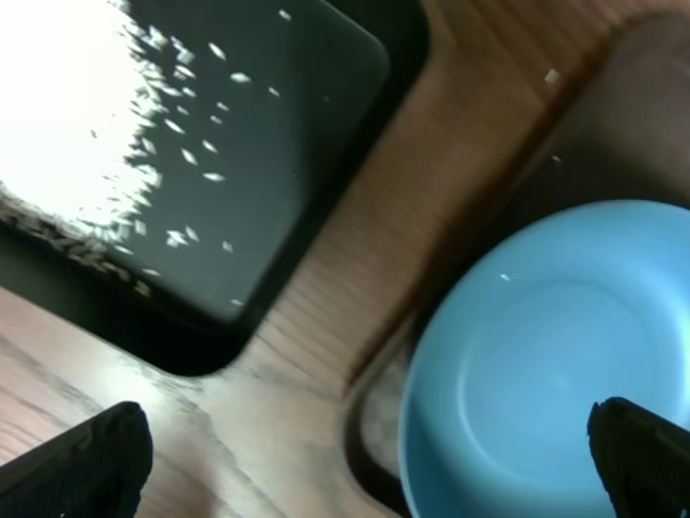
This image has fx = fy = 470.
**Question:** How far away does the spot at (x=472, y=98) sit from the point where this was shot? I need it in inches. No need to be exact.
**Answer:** 9 inches.

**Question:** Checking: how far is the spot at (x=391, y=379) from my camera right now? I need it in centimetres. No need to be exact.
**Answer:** 25 centimetres.

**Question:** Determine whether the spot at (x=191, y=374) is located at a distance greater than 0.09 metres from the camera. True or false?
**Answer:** True.

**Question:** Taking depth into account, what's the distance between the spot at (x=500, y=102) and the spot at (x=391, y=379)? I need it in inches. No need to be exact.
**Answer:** 6 inches.

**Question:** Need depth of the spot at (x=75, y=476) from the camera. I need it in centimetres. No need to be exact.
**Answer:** 8 centimetres.

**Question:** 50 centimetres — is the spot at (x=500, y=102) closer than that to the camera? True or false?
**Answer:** True.

